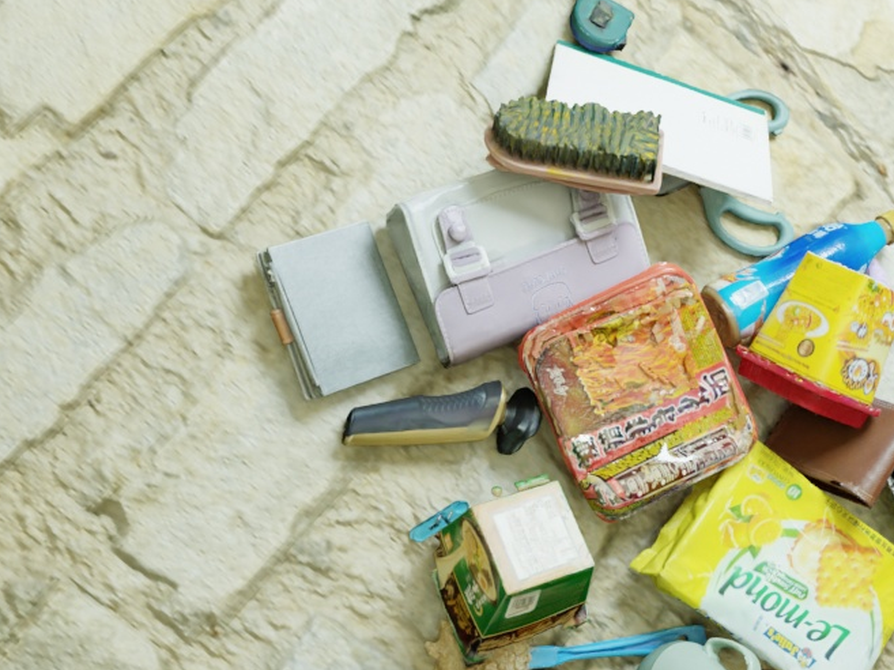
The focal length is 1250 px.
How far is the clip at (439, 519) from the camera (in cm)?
106.0
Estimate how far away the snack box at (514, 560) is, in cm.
101.5
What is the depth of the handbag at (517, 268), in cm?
106.9
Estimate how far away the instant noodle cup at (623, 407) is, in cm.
107.9
